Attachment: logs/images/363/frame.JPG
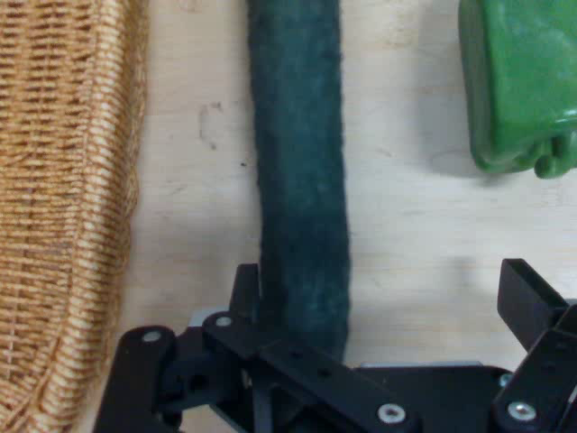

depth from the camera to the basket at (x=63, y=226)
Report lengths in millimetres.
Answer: approx. 235mm
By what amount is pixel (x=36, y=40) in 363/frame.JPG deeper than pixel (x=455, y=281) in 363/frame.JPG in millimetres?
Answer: approx. 33mm
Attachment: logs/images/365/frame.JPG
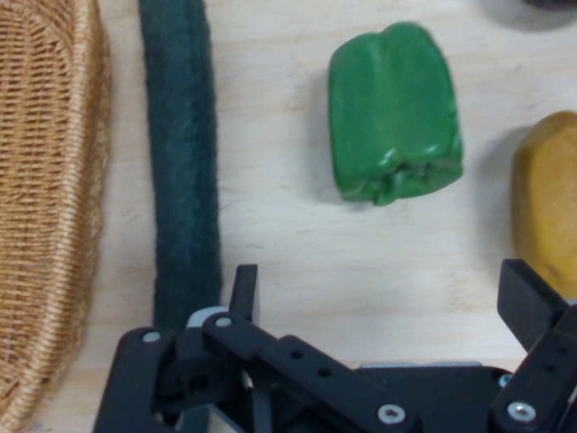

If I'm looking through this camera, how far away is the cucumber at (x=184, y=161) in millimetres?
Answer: approx. 286mm
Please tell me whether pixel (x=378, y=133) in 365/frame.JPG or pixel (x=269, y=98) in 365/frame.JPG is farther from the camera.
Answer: pixel (x=269, y=98) in 365/frame.JPG
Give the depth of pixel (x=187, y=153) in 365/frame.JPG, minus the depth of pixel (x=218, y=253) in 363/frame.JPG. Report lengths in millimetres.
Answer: 56mm
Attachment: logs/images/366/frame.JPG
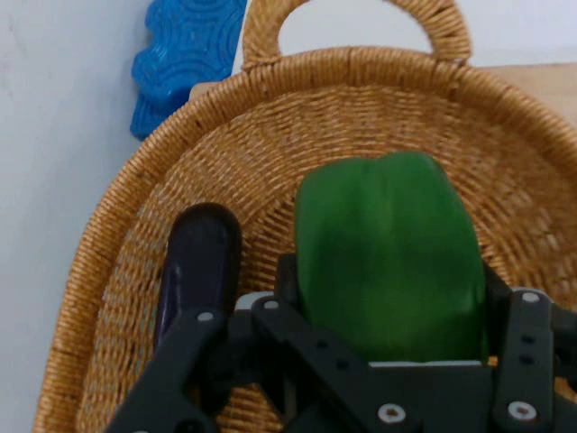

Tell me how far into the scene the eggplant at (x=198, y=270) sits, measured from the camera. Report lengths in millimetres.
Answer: approx. 275mm
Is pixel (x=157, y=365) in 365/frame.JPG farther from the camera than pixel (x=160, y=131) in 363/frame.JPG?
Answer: no
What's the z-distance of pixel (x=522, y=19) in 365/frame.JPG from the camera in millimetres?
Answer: approx. 316mm
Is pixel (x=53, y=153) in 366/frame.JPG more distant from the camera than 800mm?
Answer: no
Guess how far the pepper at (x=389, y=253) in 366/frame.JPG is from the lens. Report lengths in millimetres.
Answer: approx. 157mm
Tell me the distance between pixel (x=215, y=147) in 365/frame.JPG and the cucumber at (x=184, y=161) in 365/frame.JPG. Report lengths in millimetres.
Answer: approx. 25mm
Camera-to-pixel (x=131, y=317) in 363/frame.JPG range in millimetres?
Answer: approx. 231mm
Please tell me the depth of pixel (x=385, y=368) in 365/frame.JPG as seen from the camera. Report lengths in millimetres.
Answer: approx. 116mm
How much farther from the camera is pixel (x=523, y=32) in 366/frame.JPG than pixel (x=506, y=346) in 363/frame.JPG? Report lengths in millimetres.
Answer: 119mm
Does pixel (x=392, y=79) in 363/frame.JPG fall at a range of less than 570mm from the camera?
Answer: yes
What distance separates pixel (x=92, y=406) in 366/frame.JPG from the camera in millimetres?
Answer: approx. 274mm
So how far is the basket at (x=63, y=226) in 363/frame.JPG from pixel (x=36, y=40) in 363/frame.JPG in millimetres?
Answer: approx. 88mm
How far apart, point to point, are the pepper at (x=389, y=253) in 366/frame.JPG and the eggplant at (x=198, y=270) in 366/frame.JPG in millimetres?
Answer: approx. 141mm
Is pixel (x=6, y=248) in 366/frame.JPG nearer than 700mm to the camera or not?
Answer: yes
